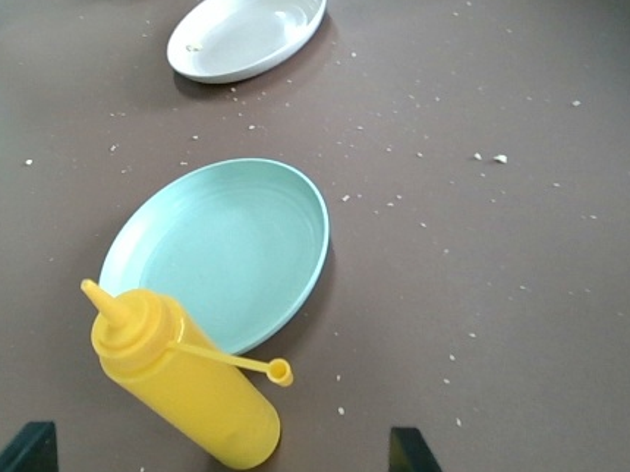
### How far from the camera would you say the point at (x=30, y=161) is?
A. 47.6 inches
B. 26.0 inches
B

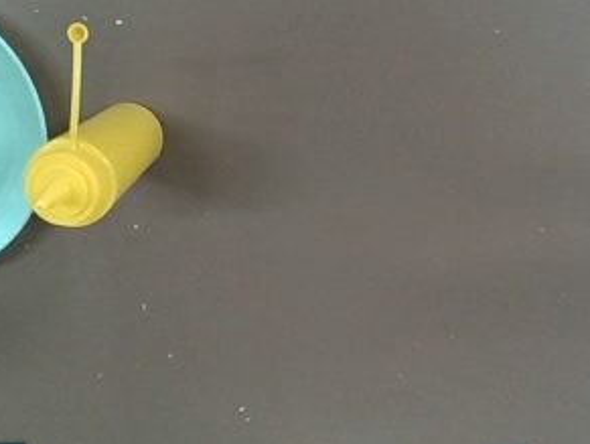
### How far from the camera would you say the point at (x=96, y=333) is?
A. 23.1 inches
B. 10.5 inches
A

